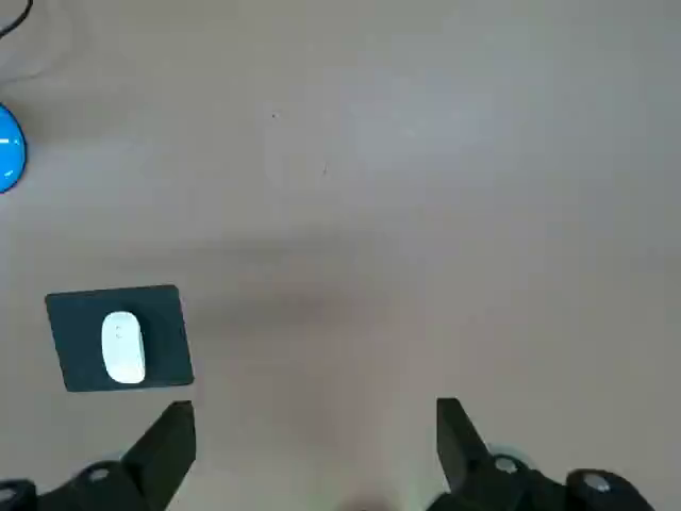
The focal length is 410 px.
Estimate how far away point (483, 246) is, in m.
0.61
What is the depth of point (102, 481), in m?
0.10
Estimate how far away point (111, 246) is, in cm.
61.9
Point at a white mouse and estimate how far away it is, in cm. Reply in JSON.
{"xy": [121, 332], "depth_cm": 60.3}
